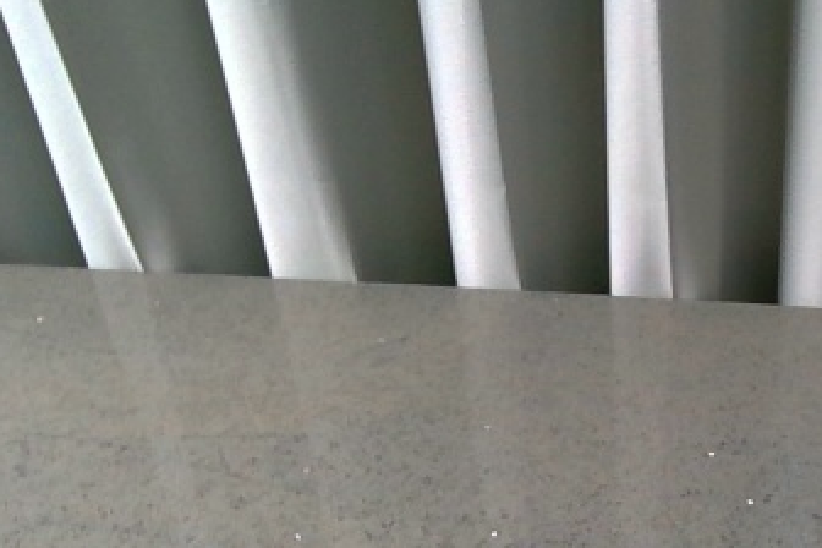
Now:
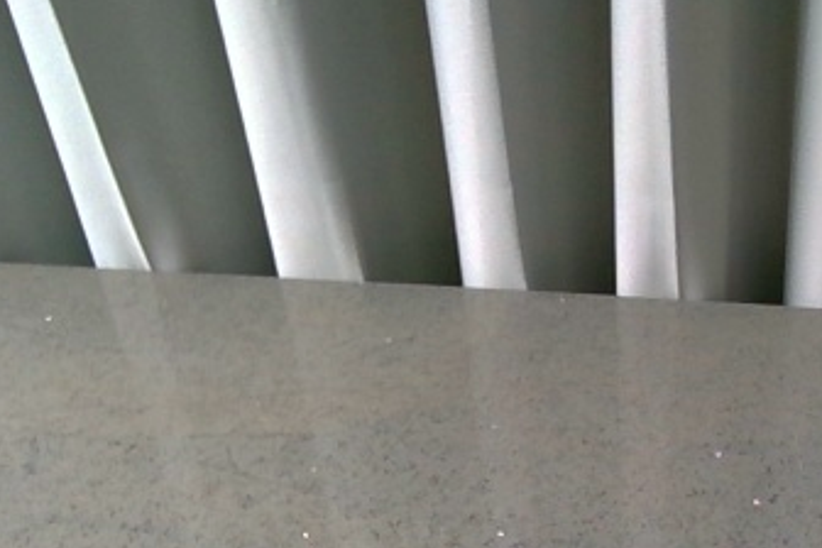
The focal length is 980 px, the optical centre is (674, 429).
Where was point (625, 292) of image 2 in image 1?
[618, 291]
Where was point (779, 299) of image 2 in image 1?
[773, 298]
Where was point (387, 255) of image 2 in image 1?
[381, 255]
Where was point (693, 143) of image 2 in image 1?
[686, 142]
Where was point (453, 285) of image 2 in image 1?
[447, 284]
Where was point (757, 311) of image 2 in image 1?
[751, 311]
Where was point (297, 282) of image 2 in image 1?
[290, 282]
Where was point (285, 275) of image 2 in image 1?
[278, 275]
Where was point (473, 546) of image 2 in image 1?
[466, 547]
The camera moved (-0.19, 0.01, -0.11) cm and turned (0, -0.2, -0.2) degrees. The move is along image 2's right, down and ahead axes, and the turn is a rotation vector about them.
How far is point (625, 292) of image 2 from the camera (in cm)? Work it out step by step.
Match in image 1: (618, 291)
Lens distortion: small
Corrected for the turn = (618, 291) rotated by (0, 0.2, 0.2) degrees = (622, 291)
Disparity in x = 622 - 625 = -3 px, too small to triangulate
Estimated depth ≈ 76.2 cm
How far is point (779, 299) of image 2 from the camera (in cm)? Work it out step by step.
Match in image 1: (773, 298)
Lens distortion: small
Corrected for the turn = (773, 298) rotated by (0, 0.2, 0.2) degrees = (777, 298)
Disparity in x = 777 - 779 = -2 px, too small to triangulate
Estimated depth ≈ 78.2 cm
